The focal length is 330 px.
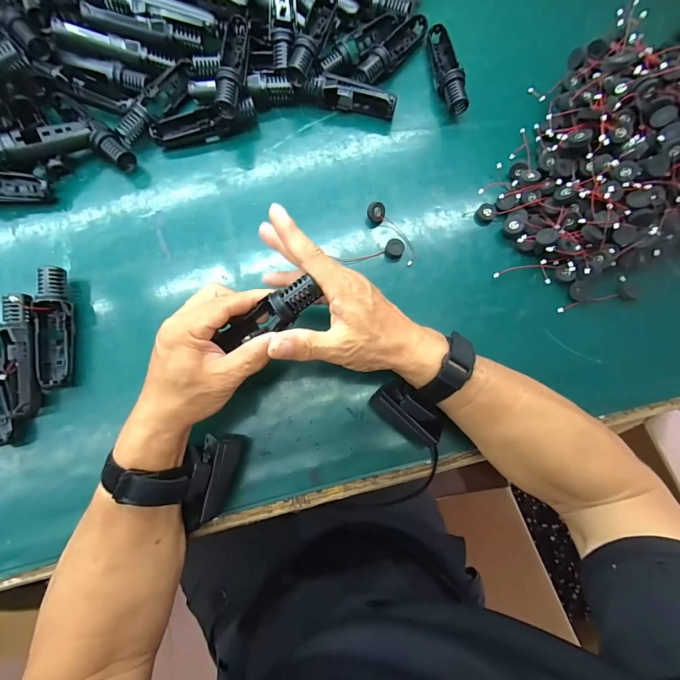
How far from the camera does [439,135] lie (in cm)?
40.8

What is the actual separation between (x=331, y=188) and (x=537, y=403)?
0.312 meters

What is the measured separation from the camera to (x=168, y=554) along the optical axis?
0.908 ft

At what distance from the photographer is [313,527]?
0.501 meters

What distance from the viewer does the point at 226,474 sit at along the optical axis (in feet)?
0.992

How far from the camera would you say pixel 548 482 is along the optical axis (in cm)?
27.5

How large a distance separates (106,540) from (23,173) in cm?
41.4

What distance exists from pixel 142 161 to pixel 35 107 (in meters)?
0.130

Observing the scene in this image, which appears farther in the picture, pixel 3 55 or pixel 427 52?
pixel 427 52

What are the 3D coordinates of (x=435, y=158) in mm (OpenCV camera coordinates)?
(116, -220, 403)

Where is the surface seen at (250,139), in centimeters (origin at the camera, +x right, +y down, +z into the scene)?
(-10.9, -24.5, 40.5)

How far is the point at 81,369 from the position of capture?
1.143 ft

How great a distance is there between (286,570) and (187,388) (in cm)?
34.2

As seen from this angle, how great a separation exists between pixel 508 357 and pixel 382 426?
0.155m

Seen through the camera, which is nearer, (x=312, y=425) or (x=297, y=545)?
(x=312, y=425)

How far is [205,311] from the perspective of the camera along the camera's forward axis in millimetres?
260

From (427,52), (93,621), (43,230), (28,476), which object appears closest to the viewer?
(93,621)

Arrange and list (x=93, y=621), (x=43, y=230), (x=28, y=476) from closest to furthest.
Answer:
(x=93, y=621) → (x=28, y=476) → (x=43, y=230)

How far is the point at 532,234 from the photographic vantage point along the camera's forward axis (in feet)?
1.198

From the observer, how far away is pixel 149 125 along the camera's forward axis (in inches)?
15.06

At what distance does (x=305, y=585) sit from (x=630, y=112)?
0.661 m

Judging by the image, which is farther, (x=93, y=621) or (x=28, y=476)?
(x=28, y=476)

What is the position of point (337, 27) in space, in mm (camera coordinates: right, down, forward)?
(-3, -390, 415)
